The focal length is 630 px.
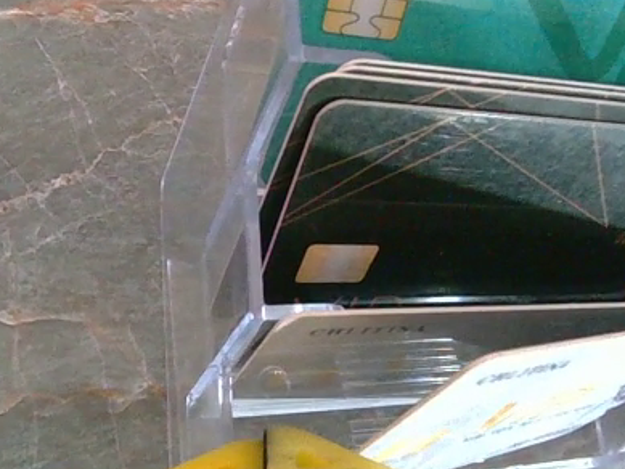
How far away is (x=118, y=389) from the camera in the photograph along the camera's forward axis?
14.2cm

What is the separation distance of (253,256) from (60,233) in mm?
80

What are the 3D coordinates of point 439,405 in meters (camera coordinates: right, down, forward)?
(0.017, 0.023, 0.086)

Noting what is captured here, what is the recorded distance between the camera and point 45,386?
5.37 inches

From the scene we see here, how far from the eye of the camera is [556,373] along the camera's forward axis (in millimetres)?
96

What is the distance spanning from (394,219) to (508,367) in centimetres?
2.5

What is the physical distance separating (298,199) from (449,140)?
20mm

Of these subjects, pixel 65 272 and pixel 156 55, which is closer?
pixel 65 272

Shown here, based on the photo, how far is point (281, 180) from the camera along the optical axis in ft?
0.260

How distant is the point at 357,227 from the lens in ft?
0.291

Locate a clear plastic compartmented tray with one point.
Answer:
[198,246]

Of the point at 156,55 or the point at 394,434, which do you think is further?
the point at 156,55

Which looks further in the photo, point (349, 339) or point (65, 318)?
point (65, 318)

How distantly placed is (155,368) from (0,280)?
0.041 meters

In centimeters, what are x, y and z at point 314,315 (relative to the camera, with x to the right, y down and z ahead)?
(0.0, 1.1, 8.8)

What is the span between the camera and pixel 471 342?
105 mm

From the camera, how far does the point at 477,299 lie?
111 millimetres

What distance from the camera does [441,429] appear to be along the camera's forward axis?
9.7 cm
